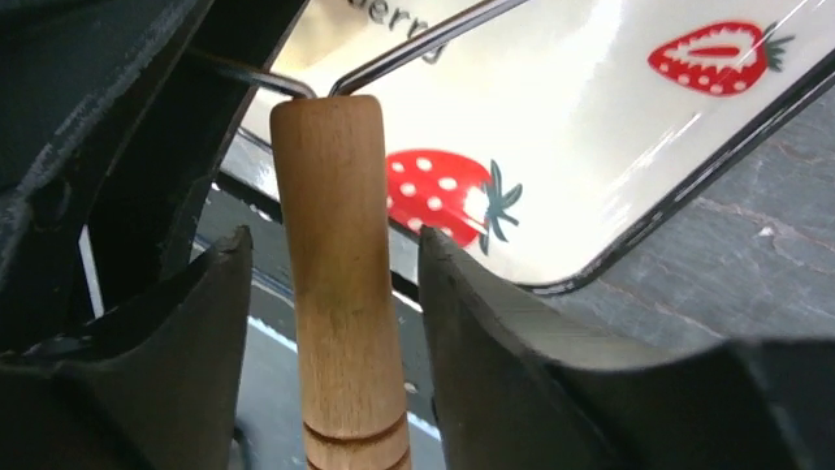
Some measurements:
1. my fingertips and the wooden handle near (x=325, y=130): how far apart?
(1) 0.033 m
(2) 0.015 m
1
